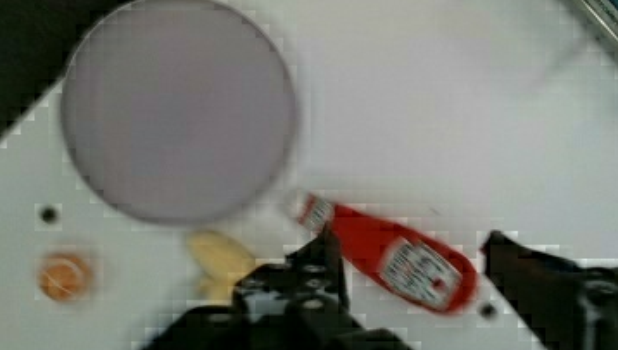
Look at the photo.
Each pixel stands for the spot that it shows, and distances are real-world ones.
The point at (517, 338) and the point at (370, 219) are 21.1 cm apart.
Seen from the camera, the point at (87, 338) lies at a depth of 57.9 cm.
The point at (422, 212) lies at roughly 57.8 cm from the camera.
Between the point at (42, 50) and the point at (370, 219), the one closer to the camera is the point at (370, 219).
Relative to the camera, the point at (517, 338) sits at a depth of 58.2 cm.
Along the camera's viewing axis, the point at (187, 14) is 55.8 cm out.
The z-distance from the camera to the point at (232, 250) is 56.4 cm.
